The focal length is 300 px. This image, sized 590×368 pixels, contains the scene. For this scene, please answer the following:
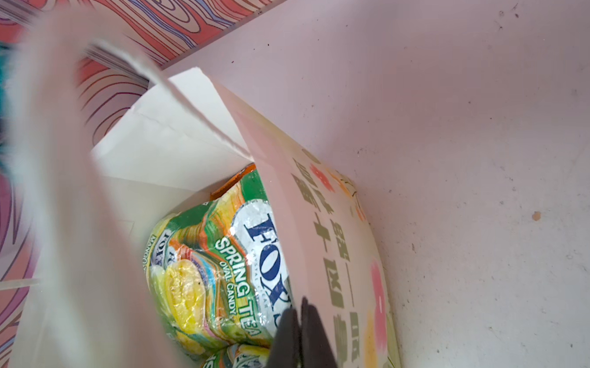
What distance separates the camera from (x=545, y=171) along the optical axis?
26.5 cm

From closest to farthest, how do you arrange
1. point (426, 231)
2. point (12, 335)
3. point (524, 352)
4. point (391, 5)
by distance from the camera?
point (524, 352), point (426, 231), point (391, 5), point (12, 335)

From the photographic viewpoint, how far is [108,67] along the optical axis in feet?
2.553

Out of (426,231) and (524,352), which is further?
(426,231)

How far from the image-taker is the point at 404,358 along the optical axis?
31.0 cm

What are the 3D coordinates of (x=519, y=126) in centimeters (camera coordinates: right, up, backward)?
(21.7, 5.3, -28.1)

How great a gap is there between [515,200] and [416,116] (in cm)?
12.6

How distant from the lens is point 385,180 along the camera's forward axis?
1.145 ft

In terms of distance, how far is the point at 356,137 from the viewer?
0.381m

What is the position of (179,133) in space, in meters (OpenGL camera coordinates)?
(-0.080, 0.033, -0.201)

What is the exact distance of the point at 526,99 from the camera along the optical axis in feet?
0.924

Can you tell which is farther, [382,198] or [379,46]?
[379,46]

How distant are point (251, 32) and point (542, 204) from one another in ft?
1.733

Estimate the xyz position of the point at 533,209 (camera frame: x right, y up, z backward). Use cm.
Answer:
(21.3, -2.0, -26.6)

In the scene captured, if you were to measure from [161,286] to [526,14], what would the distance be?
1.386 ft

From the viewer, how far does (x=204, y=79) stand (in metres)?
0.150

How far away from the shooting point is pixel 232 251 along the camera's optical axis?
0.661ft

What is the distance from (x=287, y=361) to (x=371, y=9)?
1.469ft

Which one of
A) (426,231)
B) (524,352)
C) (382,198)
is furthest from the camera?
(382,198)

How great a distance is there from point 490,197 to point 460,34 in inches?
7.05

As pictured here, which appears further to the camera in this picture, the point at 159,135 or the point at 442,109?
the point at 442,109

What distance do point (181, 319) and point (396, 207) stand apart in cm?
23.5

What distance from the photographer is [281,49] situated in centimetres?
50.5
